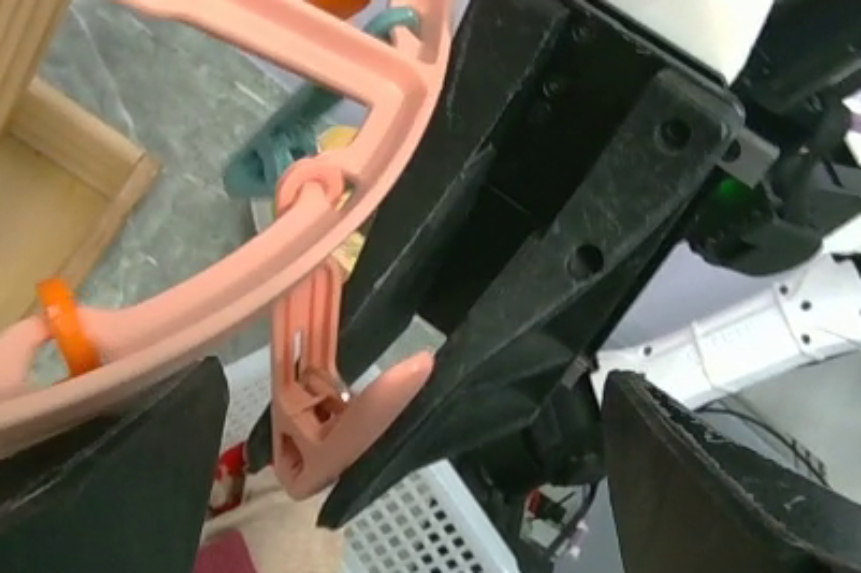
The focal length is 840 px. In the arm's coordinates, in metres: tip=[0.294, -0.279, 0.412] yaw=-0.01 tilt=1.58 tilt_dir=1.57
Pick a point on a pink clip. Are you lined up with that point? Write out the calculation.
Pink clip: pixel (325, 423)
Where the gripper would land if lowered vertically: (335, 441)
Error right in the picture ≈ -0.002 m
Error up in the picture ≈ 0.004 m
Picture right, in the arm's axes = (cos(yaw), sin(yaw)) = (cos(-0.01), sin(-0.01)) = (1.000, -0.010)
Picture up, in the arm's axes = (-sin(yaw), cos(yaw)) = (0.010, 1.000)
Move = error right × picture right + error up × picture up = -0.002 × (1.000, -0.010) + 0.004 × (0.010, 1.000) = (-0.002, 0.004) m
Goal = tip + move = (0.294, -0.279) + (-0.002, 0.004) = (0.292, -0.275) m
Length of the move = √((-0.002)² + 0.004²) = 0.004 m
Lined up (within 0.02 m)? 0.004 < 0.02, so yes
